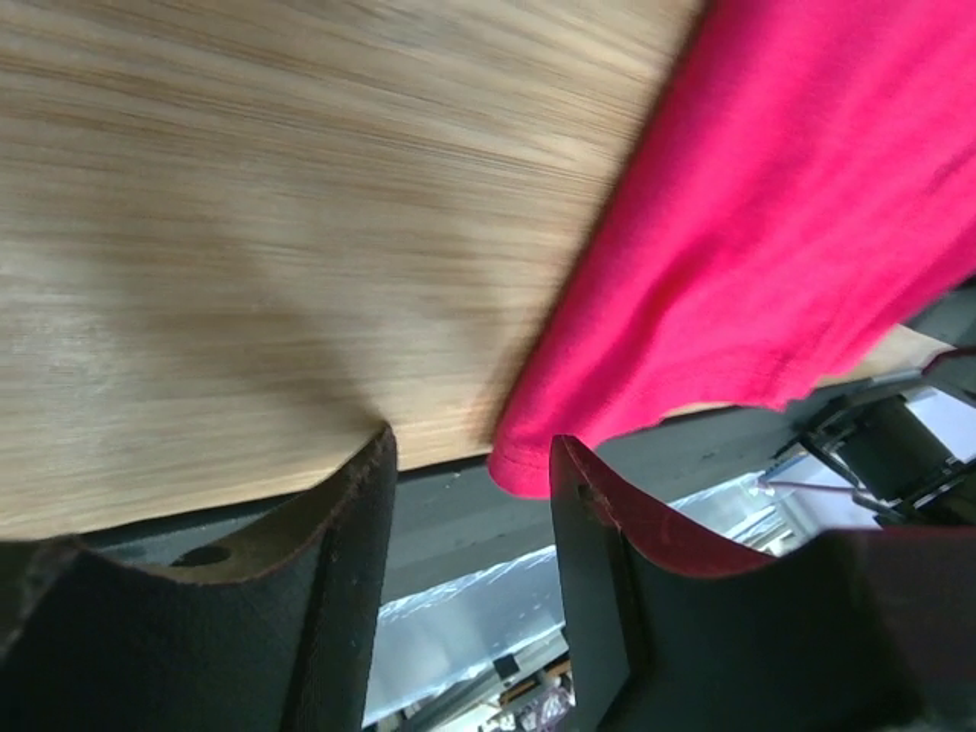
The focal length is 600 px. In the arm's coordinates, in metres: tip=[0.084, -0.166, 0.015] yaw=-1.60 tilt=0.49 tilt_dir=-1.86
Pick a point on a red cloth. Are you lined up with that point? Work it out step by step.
Red cloth: at (790, 212)
Where the gripper would land: (456, 409)
Offset right in the picture ≈ 0.081 m
Offset up in the picture ≈ 0.041 m
Picture right, in the arm's axes = (cos(yaw), sin(yaw)) = (cos(-1.60), sin(-1.60)) = (-0.029, -1.000)
Picture up, in the arm's axes = (-sin(yaw), cos(yaw)) = (1.000, -0.029)
Move = offset right × picture right + offset up × picture up = 0.081 × (-0.029, -1.000) + 0.041 × (1.000, -0.029) = (0.039, -0.082) m
New position = tip + move = (0.084, -0.166) + (0.039, -0.082) = (0.123, -0.248) m
Length of the move = √(0.039² + (-0.082)²) = 0.091 m
Lined up (within 0.02 m)? 0.091 ≥ 0.02, so no
